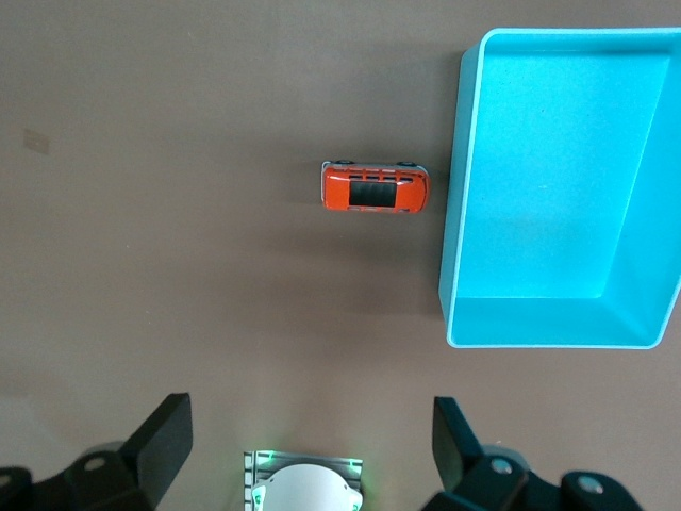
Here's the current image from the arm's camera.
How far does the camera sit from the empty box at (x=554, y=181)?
approx. 48.7 cm
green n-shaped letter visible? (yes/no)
no
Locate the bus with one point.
(x=374, y=188)
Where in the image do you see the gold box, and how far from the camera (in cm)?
not in view
